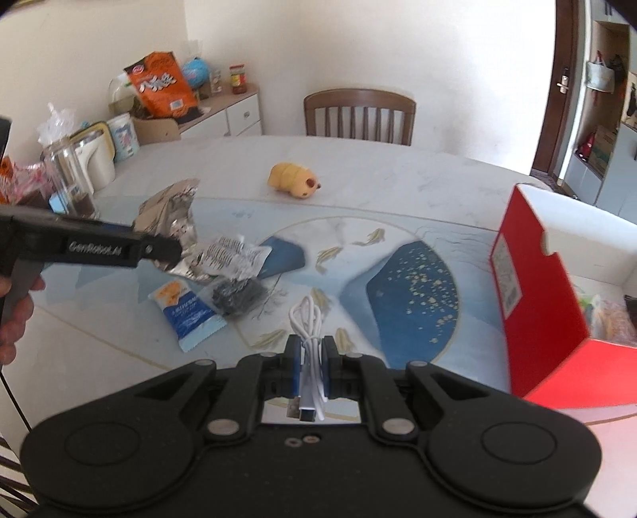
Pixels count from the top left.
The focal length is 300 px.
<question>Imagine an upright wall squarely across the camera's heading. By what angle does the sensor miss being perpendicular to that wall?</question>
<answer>48°</answer>
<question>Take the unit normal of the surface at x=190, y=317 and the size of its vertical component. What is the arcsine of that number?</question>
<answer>84°</answer>
